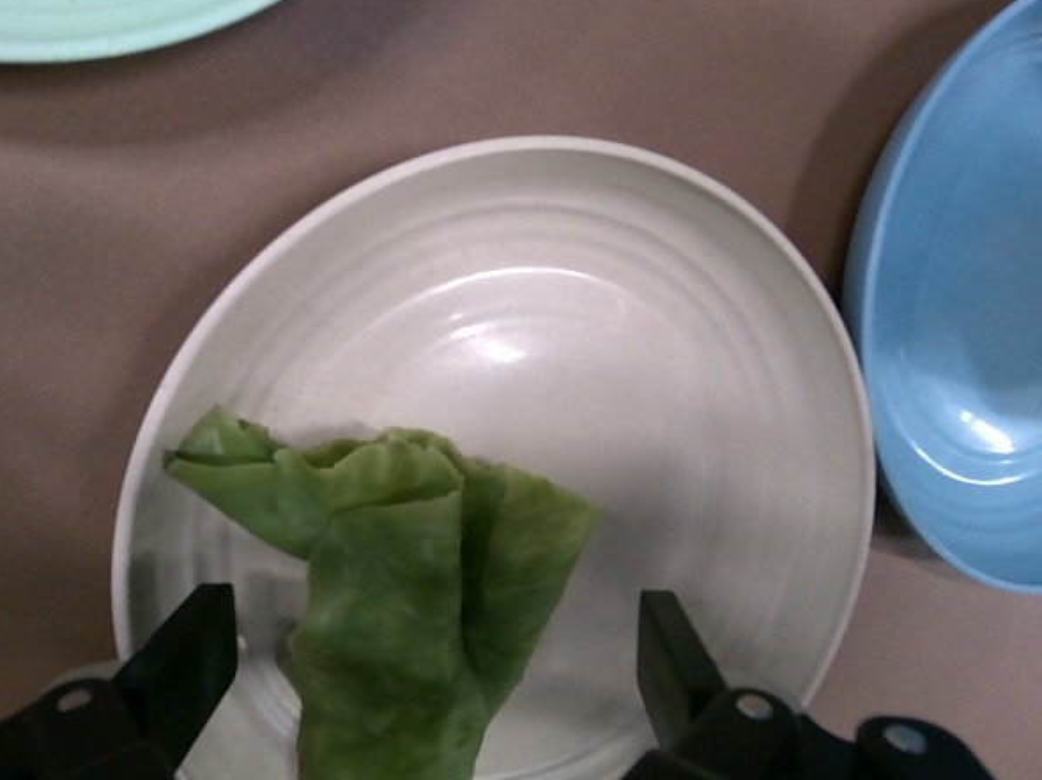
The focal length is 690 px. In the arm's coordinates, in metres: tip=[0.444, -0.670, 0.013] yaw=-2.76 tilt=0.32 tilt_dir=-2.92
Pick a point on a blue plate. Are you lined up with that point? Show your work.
Blue plate: at (945, 253)
Where the gripper would land: (438, 622)
Error right in the image ≈ 0.170 m
Error up in the image ≈ 0.086 m
Image right, in the arm's axes = (cos(yaw), sin(yaw)) = (cos(-2.76), sin(-2.76)) = (-0.928, -0.372)
Image up, in the arm's axes = (-sin(yaw), cos(yaw)) = (0.372, -0.928)
Move = error right × image right + error up × image up = 0.170 × (-0.928, -0.372) + 0.086 × (0.372, -0.928) = (-0.126, -0.143) m
Goal = tip + move = (0.444, -0.670) + (-0.126, -0.143) = (0.318, -0.813) m
Length of the move = √((-0.126)² + (-0.143)²) = 0.191 m
Lined up (within 0.02 m)? 0.191 ≥ 0.02, so no
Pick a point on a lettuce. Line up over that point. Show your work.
Lettuce: at (443, 554)
Where the gripper would land: (438, 622)
Error right in the image ≈ -0.003 m
Error up in the image ≈ 0.025 m
Image right, in the arm's axes = (cos(yaw), sin(yaw)) = (cos(-2.76), sin(-2.76)) = (-0.928, -0.372)
Image up, in the arm's axes = (-sin(yaw), cos(yaw)) = (0.372, -0.928)
Move = error right × image right + error up × image up = -0.003 × (-0.928, -0.372) + 0.025 × (0.372, -0.928) = (0.012, -0.022) m
Goal = tip + move = (0.444, -0.670) + (0.012, -0.022) = (0.456, -0.692) m
Length of the move = √(0.012² + (-0.022)²) = 0.025 m
Already lined up (within 0.02 m)? 0.025 ≥ 0.02, so no
